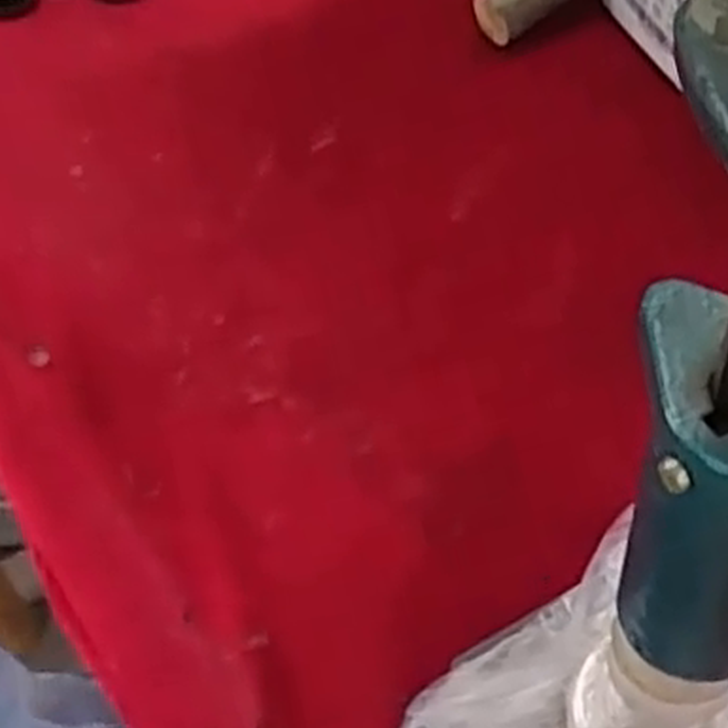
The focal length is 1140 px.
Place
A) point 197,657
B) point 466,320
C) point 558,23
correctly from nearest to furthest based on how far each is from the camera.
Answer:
1. point 197,657
2. point 466,320
3. point 558,23

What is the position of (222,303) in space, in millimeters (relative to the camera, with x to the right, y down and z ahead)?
(-61, -26, 533)

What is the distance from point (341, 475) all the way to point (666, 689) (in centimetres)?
19.4

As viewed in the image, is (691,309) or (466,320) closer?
(691,309)

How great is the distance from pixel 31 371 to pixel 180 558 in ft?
0.389

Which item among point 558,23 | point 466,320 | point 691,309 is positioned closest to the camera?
point 691,309

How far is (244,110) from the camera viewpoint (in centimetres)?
59.8

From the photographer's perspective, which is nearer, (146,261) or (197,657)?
(197,657)

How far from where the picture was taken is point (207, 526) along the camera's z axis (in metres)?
0.449

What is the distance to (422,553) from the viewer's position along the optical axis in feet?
1.392

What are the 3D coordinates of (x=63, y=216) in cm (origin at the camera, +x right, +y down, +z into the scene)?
(-13.2, -6.5, 55.6)

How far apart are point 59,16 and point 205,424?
0.974ft

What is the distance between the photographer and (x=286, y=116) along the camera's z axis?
1.942 ft

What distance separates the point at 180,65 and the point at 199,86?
0.017 m

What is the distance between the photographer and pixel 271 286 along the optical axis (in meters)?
0.535

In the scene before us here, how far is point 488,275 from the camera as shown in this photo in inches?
20.43

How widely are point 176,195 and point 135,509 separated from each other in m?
0.175

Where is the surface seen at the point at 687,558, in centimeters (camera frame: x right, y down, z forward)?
(7.7, 4.6, 26.1)

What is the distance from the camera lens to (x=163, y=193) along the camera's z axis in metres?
0.573

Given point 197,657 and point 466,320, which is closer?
point 197,657

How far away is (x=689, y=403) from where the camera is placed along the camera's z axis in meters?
0.223

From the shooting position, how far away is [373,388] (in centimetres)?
48.5

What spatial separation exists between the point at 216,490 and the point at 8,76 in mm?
285
